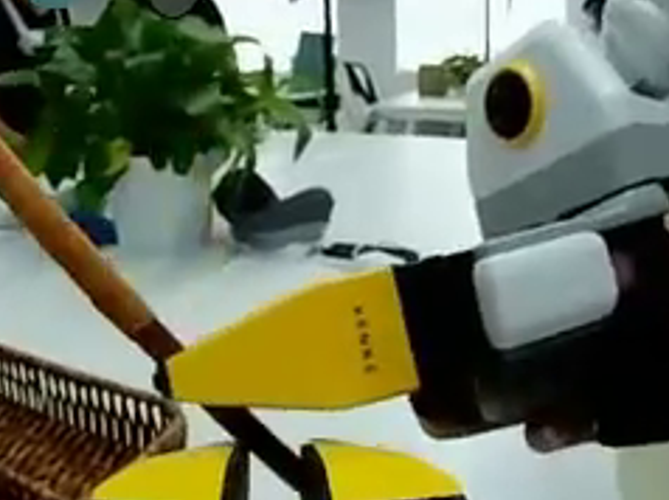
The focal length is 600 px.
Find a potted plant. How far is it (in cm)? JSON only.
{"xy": [150, 105], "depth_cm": 64.6}
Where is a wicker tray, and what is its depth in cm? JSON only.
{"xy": [7, 445], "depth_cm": 33.6}
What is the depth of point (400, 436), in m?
0.358
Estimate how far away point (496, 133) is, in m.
0.187
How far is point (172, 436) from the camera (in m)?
0.288
